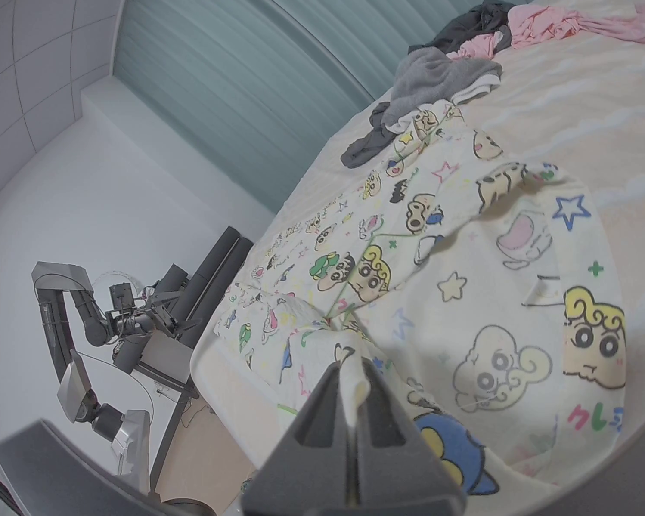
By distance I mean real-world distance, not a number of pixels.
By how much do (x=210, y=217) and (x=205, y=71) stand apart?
53.36 inches

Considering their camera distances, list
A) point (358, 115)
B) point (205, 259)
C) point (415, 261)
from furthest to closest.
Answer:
point (205, 259) > point (358, 115) > point (415, 261)

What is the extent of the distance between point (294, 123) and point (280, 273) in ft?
5.401

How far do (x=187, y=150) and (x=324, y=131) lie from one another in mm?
1501

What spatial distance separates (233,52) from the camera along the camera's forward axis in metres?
1.225

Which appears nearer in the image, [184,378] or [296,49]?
[296,49]

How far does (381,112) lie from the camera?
1.473 feet

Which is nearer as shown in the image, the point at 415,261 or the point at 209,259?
the point at 415,261

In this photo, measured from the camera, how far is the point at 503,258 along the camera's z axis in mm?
105

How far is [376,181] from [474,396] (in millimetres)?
291

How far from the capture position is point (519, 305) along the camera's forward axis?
86 millimetres

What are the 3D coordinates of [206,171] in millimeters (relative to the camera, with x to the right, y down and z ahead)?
(-1232, -891, 2122)

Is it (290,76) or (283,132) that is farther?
(283,132)

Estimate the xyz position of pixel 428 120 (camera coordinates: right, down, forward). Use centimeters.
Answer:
(15.8, -21.0, 28.0)

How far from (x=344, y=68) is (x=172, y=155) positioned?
184.8cm

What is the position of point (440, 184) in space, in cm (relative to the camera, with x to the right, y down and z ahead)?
(10.7, -6.7, 18.0)

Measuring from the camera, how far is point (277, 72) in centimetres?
130.7

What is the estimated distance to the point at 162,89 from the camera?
1.566 metres

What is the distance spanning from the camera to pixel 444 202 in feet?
0.516

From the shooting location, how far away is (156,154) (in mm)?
1830

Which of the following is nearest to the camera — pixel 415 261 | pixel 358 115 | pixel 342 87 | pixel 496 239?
pixel 496 239

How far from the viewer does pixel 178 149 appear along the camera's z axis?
76.94 inches

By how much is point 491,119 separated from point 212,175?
2501mm
